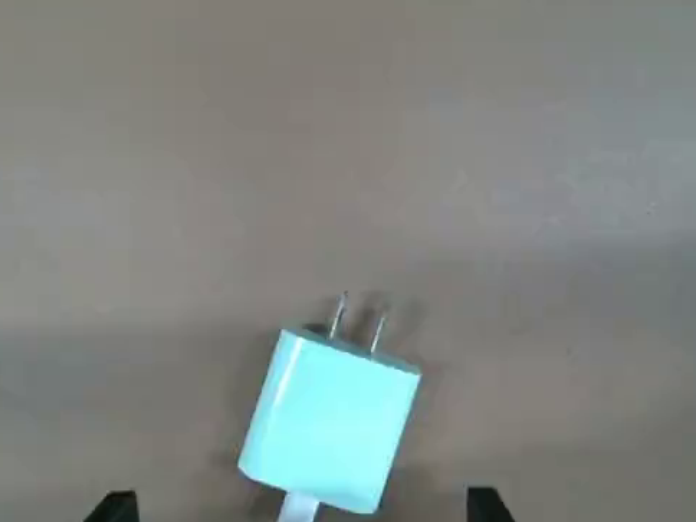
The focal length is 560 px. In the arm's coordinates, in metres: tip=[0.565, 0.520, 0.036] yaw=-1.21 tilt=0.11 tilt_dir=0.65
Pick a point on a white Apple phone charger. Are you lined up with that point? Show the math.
White Apple phone charger: pixel (330, 422)
Where the gripper would land: (307, 492)
Offset right in the picture ≈ 0.006 m
Offset up in the picture ≈ 0.021 m
Picture right, in the arm's axes = (cos(yaw), sin(yaw)) = (cos(-1.21), sin(-1.21)) = (0.353, -0.936)
Picture up, in the arm's axes = (-sin(yaw), cos(yaw)) = (0.936, 0.353)
Move = offset right * picture right + offset up * picture up = 0.006 * (0.353, -0.936) + 0.021 * (0.936, 0.353) = (0.022, 0.002) m
Goal = tip + move = (0.565, 0.520) + (0.022, 0.002) = (0.587, 0.522) m
Distance to move = sqrt(0.022^2 + 0.002^2) = 0.022 m
Lined up (within 0.02 m)? 0.022 >= 0.02, so no
